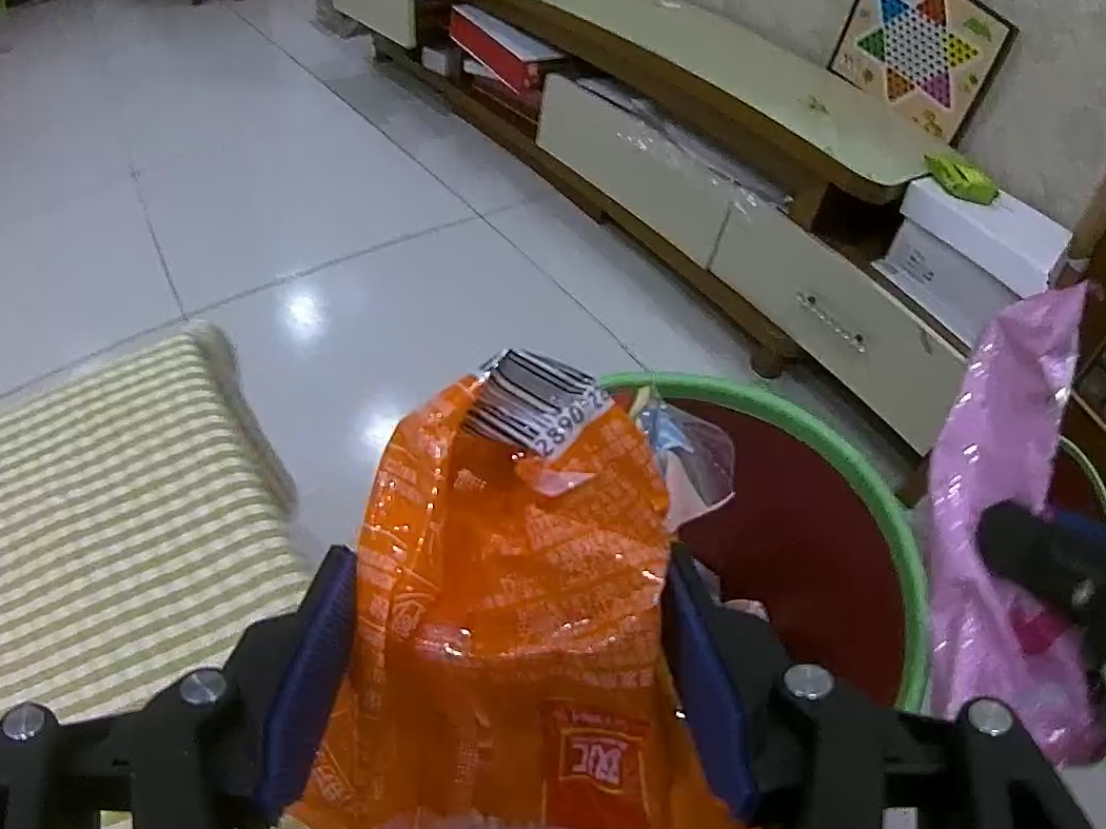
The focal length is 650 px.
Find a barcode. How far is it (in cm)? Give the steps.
Position in the image: (530, 401)
Endpoints: (481, 383), (587, 423)
Size in pixels = sqrt((587 - 481)**2 + (423 - 383)**2) = 113 px
Real size ~ 1.9 cm
Distance = focal length * real size / size in pixels = 650 * 1.9 / 113 = 10.9 cm
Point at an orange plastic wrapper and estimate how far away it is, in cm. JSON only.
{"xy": [507, 767], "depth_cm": 9.7}
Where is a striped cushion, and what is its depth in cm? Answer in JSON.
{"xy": [92, 544], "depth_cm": 24.6}
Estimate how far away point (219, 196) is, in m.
1.203
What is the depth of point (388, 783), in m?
0.095
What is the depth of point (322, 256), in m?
1.097
